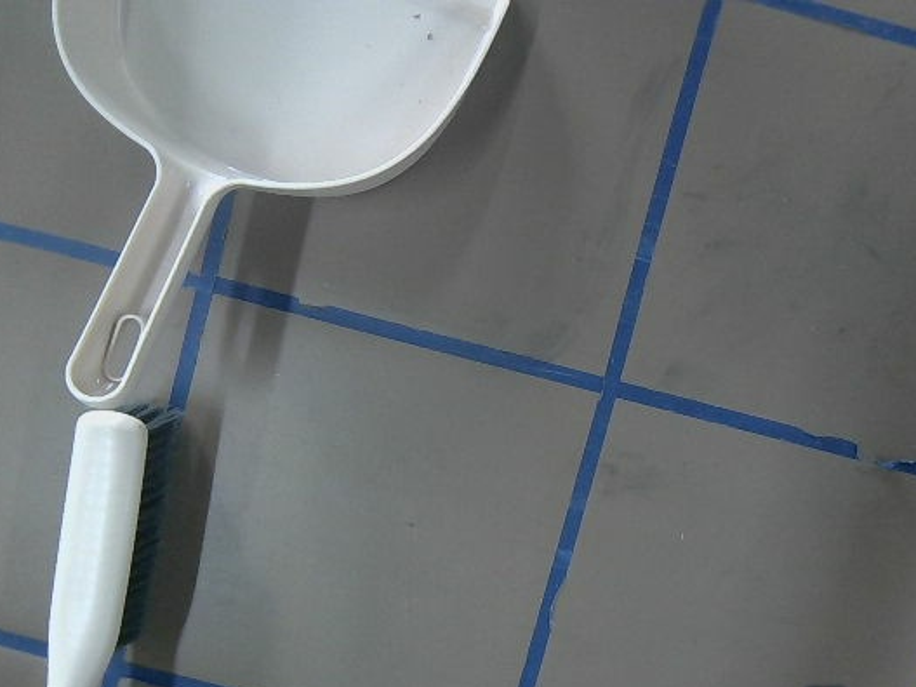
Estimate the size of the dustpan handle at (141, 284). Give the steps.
Real span ≈ 13.2 cm
Opposite edges: (86, 404), (194, 172)
Span in pixels = √((194 - 86)² + (404 - 172)²) = 256 px
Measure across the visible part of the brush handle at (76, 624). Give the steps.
Real span ≈ 3.8 cm
Opposite edges: (49, 620), (118, 632)
Span in pixels = √((118 - 49)² + (632 - 620)²) = 70 px
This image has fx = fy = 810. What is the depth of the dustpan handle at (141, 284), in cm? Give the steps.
Distance from the camera = focal length · real span / span in pixels = 810 · 13.2 / 256 = 41.8 cm
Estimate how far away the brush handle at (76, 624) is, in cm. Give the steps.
Distance from the camera = focal length · real span / span in pixels = 810 · 3.8 / 70 = 44.0 cm
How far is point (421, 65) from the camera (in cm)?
46.7
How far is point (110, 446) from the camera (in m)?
0.42
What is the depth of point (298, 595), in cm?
48.8
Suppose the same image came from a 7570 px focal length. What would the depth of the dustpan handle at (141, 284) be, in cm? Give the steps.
Distance from the camera = focal length · real span / span in pixels = 7570 · 13.2 / 256 = 390.3 cm
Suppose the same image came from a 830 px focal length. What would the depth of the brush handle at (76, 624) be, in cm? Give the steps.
Distance from the camera = focal length · real span / span in pixels = 830 · 3.8 / 70 = 45.1 cm
